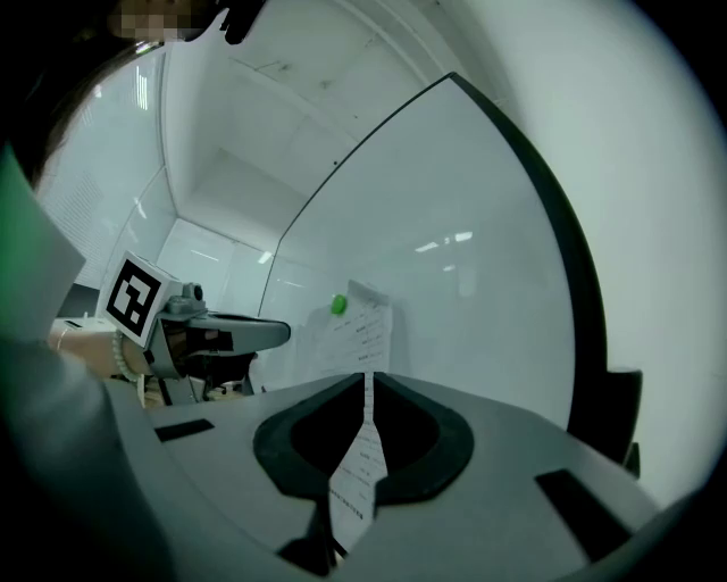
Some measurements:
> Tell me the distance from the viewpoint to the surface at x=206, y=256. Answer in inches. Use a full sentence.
In camera coordinates, the surface at x=206, y=256 has a depth of 82.3 inches.
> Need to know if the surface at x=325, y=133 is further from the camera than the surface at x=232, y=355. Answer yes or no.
Yes.
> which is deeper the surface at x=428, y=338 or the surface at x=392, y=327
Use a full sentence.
Between the surface at x=428, y=338 and the surface at x=392, y=327, the object deeper in the scene is the surface at x=392, y=327.
